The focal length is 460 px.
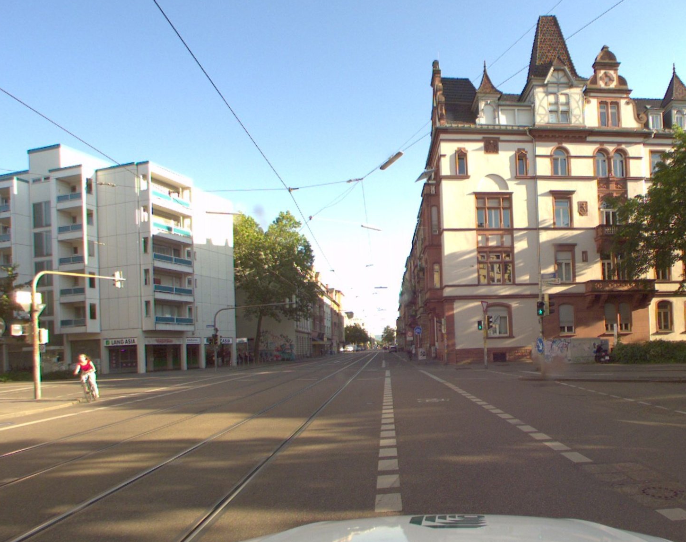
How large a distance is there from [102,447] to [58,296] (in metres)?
44.0

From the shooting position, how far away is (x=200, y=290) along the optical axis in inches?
2014

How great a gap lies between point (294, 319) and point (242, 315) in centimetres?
1095

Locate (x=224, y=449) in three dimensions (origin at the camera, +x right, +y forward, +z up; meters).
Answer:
(-1.78, 7.39, -2.76)

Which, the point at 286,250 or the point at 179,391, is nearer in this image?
the point at 179,391

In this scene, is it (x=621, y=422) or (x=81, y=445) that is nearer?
(x=621, y=422)

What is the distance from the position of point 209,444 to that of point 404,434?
327 centimetres

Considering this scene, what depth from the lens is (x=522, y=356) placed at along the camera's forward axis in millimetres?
30974

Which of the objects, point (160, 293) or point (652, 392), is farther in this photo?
point (160, 293)

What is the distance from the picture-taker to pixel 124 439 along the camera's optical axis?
29.8ft

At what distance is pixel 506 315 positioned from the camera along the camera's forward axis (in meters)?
31.9

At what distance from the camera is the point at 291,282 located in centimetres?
6157

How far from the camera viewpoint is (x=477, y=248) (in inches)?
1288

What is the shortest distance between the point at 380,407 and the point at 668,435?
21.1 feet

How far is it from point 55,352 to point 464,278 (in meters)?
38.9

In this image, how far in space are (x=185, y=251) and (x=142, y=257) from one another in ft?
17.5

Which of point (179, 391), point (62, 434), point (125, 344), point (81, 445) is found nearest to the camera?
point (81, 445)

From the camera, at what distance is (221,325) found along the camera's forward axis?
174ft

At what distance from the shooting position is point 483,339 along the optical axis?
31.6m

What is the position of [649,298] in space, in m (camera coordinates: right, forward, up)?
(22.64, 30.13, -1.67)

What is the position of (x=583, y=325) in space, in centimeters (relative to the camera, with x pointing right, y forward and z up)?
(1776, 3086, -374)

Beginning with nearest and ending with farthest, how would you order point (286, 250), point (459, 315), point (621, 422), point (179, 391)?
1. point (621, 422)
2. point (179, 391)
3. point (459, 315)
4. point (286, 250)

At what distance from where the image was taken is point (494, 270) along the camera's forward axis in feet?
107
